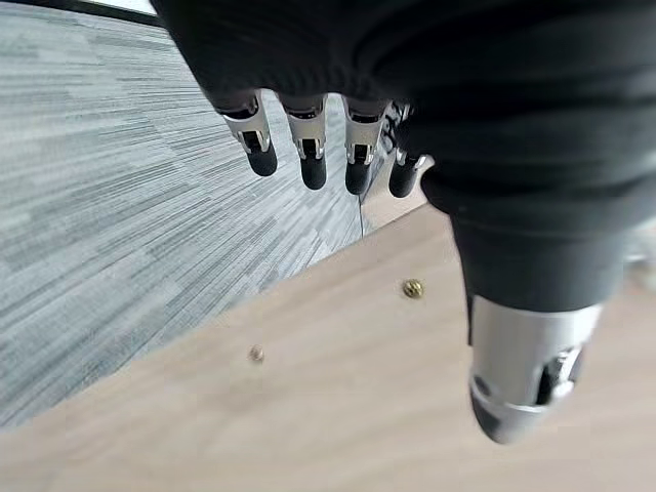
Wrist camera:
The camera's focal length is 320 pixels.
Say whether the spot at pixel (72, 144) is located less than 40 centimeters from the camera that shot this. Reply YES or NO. NO
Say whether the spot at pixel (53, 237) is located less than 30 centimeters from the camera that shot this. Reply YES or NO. NO
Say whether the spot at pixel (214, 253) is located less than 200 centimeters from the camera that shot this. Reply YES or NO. YES
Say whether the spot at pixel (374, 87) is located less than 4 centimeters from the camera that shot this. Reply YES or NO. NO
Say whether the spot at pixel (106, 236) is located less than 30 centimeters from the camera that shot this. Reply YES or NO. NO
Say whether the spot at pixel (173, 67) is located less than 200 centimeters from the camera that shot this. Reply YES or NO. YES
